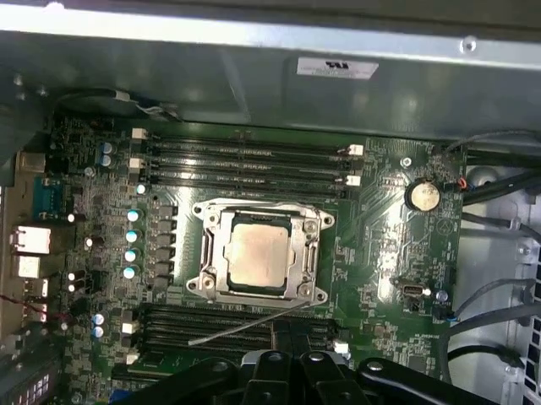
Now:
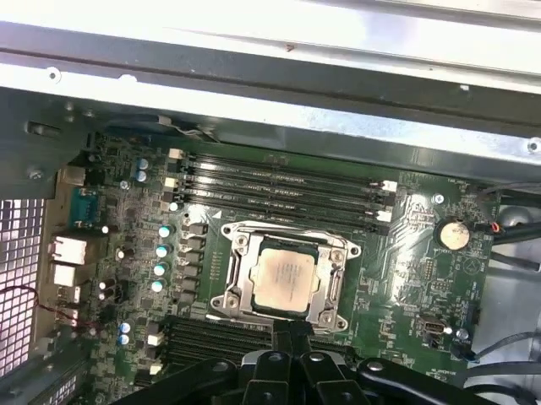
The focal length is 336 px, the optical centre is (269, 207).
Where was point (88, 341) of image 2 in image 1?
[60, 338]
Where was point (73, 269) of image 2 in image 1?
[38, 259]
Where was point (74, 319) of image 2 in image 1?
[43, 312]
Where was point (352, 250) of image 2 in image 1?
[326, 219]
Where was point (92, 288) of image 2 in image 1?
[62, 281]
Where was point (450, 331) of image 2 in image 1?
[428, 292]
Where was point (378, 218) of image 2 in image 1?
[347, 183]
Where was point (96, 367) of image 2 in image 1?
[71, 365]
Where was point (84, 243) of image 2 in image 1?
[49, 231]
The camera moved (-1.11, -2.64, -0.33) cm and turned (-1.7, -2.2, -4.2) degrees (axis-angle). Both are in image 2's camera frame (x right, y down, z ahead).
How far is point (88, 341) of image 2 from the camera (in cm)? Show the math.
In image 1: (60, 338)
Lens distortion: small
With the camera's turn undone = (60, 338) rotated by (1.7, 2.2, 4.2) degrees = (71, 309)
Parallax in y = 309 − 341 = -32 px
Pixels from centre = 309 − 207 = 102 px
Depth = (focal length × move down − pixels from centre × move ahead) ÷ parallax = (336 × (-2.64) − 102 × (-0.33)) ÷ (-32) = (-887.04 − (-33.66)) ÷ (-32) = -853.38 ÷ (-32) = 26.7 cm
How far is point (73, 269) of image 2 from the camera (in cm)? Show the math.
In image 1: (38, 259)
Lens distortion: small
With the camera's turn undone = (38, 259) rotated by (1.7, 2.2, 4.2) degrees = (55, 232)
Parallax in y = 232 − 269 = -37 px
Pixels from centre = 232 − 207 = 25 px
Depth = (focal length × move down − pixels from centre × move ahead) ÷ parallax = (336 × (-2.64) − 25 × (-0.33)) ÷ (-37) = (-887.04 − (-8.25)) ÷ (-37) = -878.79 ÷ (-37) = 23.8 cm
